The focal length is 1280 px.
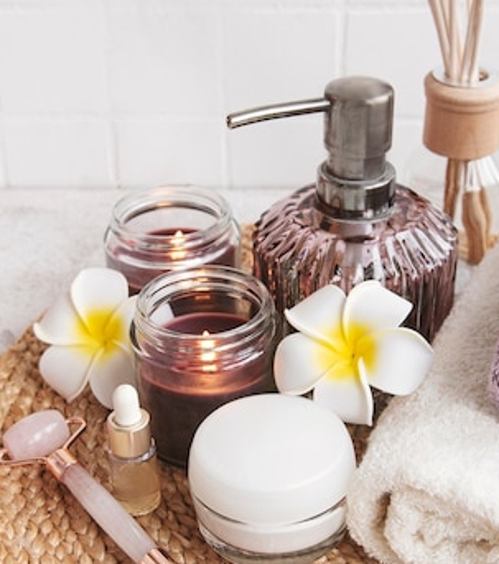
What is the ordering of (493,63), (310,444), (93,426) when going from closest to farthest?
(310,444)
(93,426)
(493,63)

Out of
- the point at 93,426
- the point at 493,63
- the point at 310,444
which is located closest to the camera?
the point at 310,444

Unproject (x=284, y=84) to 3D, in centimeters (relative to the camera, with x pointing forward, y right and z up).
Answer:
(118, 3, 18)

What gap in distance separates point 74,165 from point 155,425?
44 centimetres

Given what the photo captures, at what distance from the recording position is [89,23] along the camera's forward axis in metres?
1.17

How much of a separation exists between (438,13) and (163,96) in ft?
1.06

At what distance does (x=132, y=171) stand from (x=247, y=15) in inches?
7.7

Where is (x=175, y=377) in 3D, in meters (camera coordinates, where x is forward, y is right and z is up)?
(0.85, -0.05, -0.06)

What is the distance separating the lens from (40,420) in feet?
2.86

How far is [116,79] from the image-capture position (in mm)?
1191

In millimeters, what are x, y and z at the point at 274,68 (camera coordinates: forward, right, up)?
(1177, 23, 196)

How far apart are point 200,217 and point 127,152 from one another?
0.24 m

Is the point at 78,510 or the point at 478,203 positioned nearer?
the point at 78,510

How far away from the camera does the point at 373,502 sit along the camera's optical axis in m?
0.76

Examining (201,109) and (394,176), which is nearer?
(394,176)

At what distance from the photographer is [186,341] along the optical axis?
833 millimetres

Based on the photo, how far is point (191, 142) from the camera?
1222 mm

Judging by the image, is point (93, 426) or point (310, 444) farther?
point (93, 426)

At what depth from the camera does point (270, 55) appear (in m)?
1.17

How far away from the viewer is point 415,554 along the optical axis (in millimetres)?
761

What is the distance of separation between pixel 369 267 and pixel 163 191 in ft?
0.70

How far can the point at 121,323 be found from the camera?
3.00 ft

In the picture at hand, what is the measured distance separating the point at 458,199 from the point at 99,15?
369 mm
